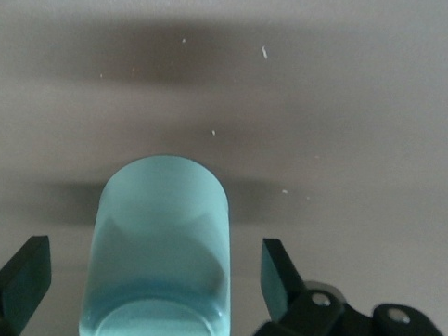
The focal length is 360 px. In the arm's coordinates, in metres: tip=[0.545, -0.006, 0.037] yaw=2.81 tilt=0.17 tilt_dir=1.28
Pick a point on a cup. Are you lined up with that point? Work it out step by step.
Cup: at (159, 235)
Spot straight below the gripper: (162, 201)
Gap right in the image ≈ 0.001 m
Gap up in the image ≈ 0.018 m, after correcting for the viewing angle (in raw pixels, the point is below the landing spot)
Image right, in the arm's axes = (cos(yaw), sin(yaw)) = (cos(2.81), sin(2.81)) = (-0.946, 0.326)
Image up, in the arm's axes = (-sin(yaw), cos(yaw)) = (-0.326, -0.946)
Move = gap right * image right + gap up * image up = 0.001 * (-0.946, 0.326) + 0.018 * (-0.326, -0.946) = (-0.007, -0.017) m
Target = tip + move = (0.545, -0.006) + (-0.007, -0.017) = (0.538, -0.023) m
Distance to move = sqrt((-0.007)^2 + (-0.017)^2) = 0.018 m
Lined up (within 0.02 m)? 0.018 < 0.02, so yes
